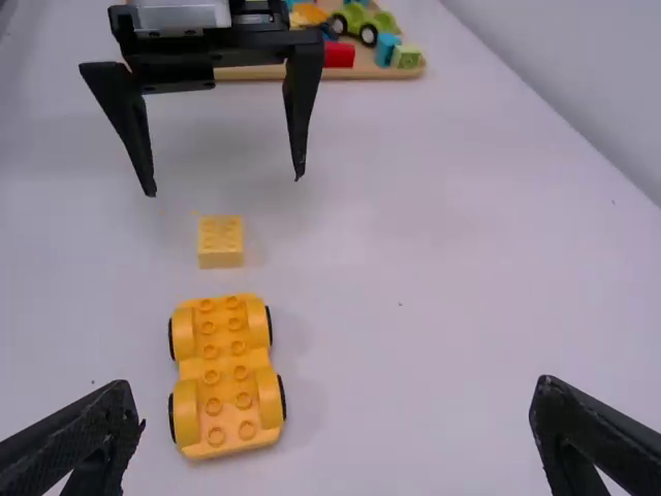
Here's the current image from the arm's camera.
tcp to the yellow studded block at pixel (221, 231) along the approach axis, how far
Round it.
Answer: 21cm
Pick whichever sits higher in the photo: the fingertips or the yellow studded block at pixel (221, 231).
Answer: the yellow studded block at pixel (221, 231)
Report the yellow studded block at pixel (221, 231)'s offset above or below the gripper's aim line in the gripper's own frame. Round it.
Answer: 4cm down
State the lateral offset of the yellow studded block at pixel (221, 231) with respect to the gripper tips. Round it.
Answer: 8cm left
